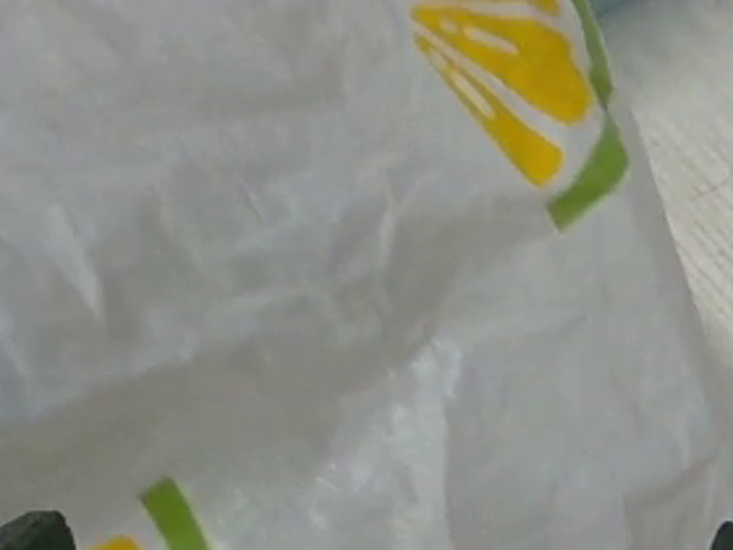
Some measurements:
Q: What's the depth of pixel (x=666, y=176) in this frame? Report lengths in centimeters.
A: 44.0 centimeters.
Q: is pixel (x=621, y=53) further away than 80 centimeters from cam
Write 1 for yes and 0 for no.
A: 0
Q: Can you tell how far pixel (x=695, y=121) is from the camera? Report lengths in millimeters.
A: 440 millimeters.
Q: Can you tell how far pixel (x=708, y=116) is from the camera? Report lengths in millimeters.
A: 439 millimeters.
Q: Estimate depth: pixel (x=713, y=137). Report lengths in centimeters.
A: 43.6 centimeters.
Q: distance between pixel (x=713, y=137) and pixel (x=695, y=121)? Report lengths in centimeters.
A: 1.0 centimeters.
